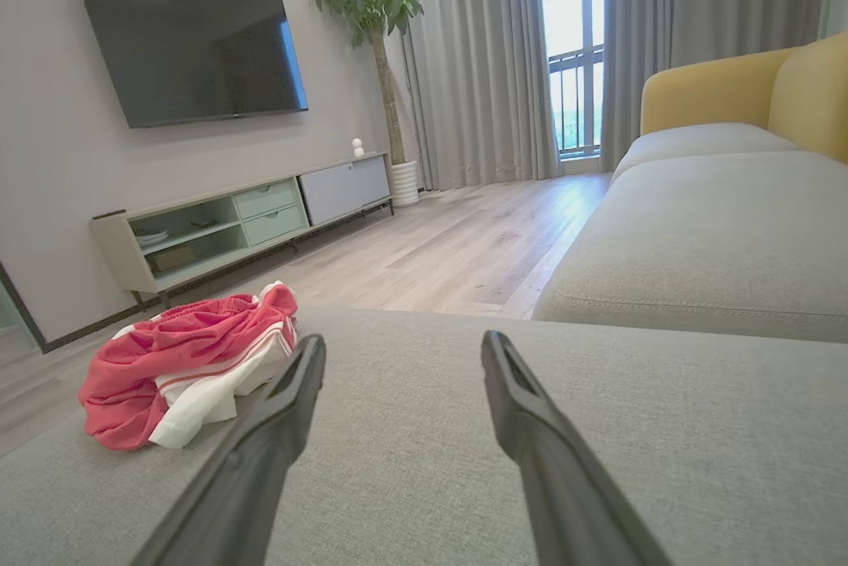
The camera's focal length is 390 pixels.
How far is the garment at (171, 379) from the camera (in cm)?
34.8
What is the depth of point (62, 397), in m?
1.33
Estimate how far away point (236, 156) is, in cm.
242.6
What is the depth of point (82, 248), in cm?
183.1
